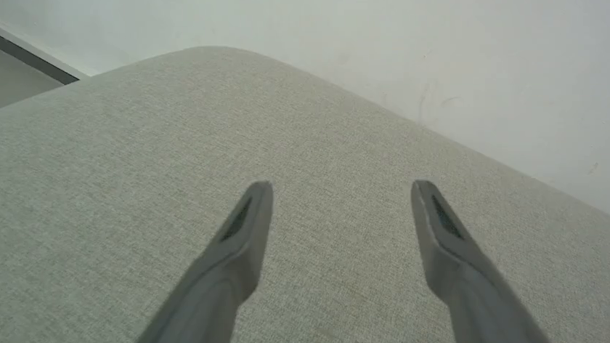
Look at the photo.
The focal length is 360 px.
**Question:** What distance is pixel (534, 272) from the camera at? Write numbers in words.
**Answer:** Twenty-three centimetres

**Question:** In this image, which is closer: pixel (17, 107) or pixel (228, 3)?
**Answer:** Pixel (17, 107)

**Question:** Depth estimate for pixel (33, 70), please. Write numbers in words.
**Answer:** Ninety-six centimetres

